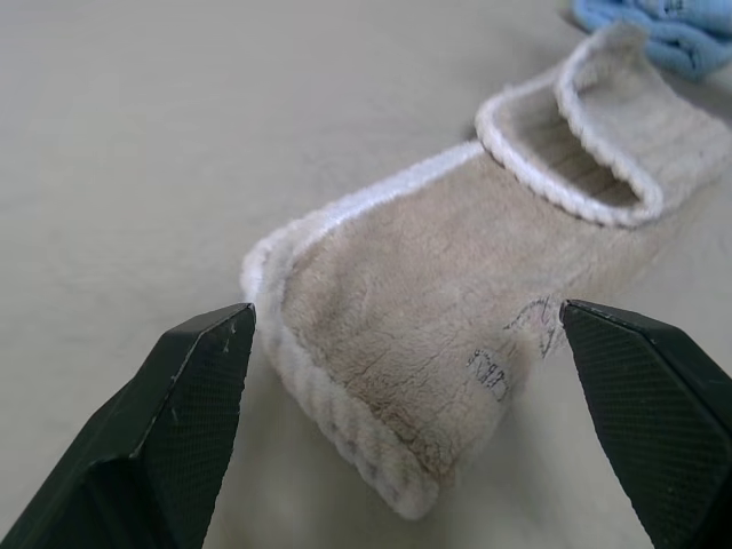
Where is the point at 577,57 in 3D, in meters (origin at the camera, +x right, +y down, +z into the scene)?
(0.093, -0.097, 0.198)

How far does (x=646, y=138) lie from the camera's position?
23.3 centimetres

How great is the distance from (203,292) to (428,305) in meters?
0.079

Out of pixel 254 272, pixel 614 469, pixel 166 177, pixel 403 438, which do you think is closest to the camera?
pixel 614 469

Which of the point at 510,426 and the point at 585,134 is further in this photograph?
the point at 585,134

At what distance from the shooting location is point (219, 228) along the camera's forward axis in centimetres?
18.1

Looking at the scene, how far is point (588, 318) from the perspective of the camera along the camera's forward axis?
9.1cm

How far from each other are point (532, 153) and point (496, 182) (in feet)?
0.093

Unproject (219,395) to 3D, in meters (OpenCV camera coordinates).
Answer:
(-0.026, 0.022, 0.081)

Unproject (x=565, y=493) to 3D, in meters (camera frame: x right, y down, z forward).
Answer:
(0.057, 0.063, 0.129)

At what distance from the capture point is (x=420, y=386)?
0.434 feet

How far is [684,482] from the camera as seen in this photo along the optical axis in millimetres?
64

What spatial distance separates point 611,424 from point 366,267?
0.324ft

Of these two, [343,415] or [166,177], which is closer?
[343,415]

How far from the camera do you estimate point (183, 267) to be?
0.545 feet

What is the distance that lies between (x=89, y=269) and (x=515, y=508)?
0.160 meters

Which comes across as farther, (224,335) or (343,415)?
(343,415)

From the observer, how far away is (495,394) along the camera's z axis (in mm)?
135

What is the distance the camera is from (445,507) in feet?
0.397

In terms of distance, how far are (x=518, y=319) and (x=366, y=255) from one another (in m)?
0.059

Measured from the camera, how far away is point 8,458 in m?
0.117

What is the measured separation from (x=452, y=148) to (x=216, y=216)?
129 millimetres

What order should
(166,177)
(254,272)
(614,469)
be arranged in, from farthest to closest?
(166,177) → (254,272) → (614,469)
